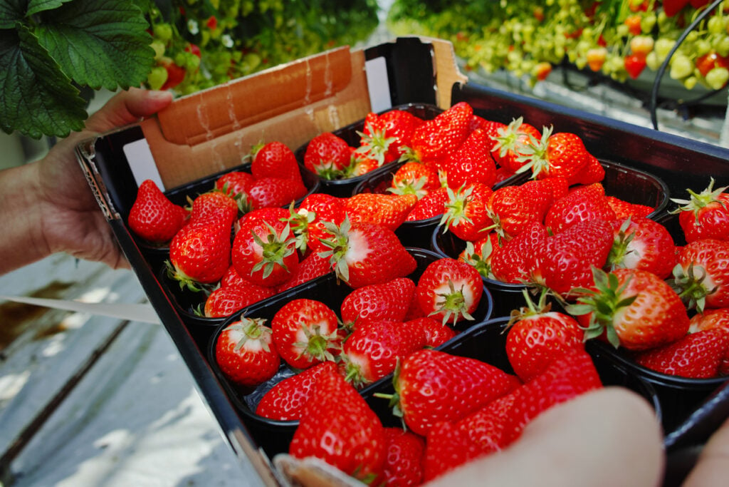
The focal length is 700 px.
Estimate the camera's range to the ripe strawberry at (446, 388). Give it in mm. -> 260 millimetres.
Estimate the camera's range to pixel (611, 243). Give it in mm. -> 308 millimetres.
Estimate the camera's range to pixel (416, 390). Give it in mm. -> 260 millimetres.
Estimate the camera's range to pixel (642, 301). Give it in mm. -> 270 millimetres.
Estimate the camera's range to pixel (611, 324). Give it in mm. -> 275 millimetres.
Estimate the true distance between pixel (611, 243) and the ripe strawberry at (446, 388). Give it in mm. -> 107 millimetres.
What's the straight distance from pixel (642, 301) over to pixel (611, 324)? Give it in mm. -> 15 millimetres.
